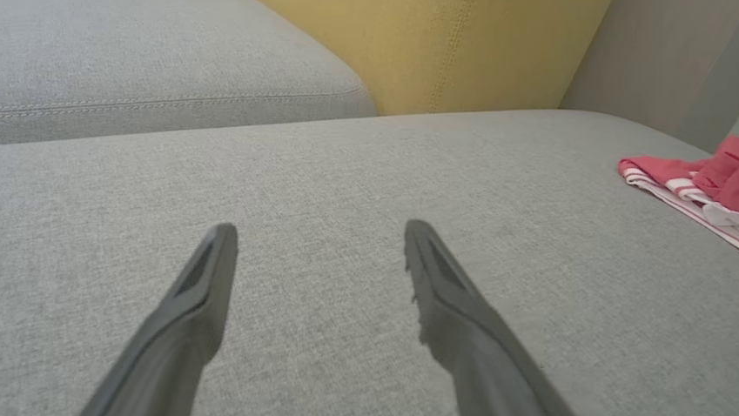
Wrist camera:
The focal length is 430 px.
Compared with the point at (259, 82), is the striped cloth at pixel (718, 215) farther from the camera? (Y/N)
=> N
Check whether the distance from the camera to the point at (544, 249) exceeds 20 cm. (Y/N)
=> Y
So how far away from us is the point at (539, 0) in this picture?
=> 55.2 cm
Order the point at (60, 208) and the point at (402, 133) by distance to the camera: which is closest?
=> The point at (60, 208)
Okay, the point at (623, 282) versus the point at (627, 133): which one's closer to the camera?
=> The point at (623, 282)
